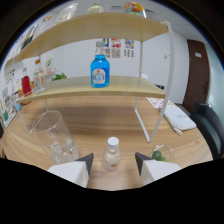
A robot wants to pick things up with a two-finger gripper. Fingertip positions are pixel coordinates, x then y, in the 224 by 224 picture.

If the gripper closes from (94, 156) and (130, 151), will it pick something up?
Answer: Yes

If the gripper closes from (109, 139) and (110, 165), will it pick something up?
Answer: Yes

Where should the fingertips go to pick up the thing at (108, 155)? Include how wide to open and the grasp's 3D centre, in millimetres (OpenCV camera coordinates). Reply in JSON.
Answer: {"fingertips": [[93, 154], [131, 151]], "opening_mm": 69, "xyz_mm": [1, 73, 144]}

